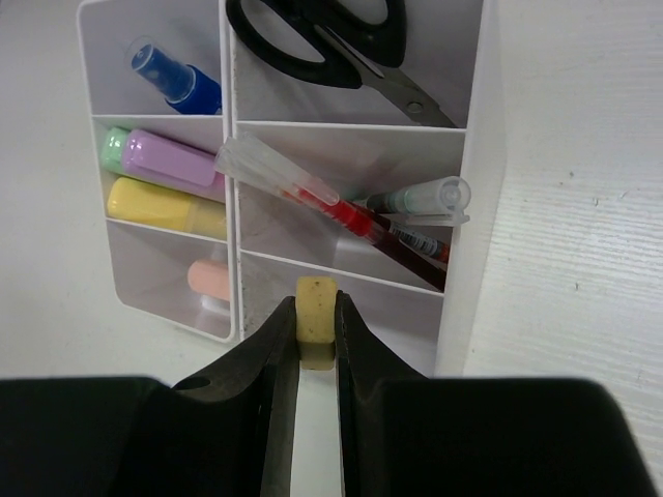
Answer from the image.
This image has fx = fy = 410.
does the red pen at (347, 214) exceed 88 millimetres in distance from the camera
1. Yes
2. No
1
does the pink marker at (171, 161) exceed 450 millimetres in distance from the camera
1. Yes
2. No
2
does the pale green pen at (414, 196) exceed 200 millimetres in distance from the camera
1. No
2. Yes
1
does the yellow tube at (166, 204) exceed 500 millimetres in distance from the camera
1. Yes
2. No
2
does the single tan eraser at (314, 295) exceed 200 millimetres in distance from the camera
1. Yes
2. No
2
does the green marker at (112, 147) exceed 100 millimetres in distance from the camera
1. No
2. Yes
2
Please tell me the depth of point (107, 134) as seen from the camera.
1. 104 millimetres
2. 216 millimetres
2
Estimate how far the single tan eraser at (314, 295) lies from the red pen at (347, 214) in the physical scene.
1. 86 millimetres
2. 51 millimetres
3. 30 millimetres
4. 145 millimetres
2
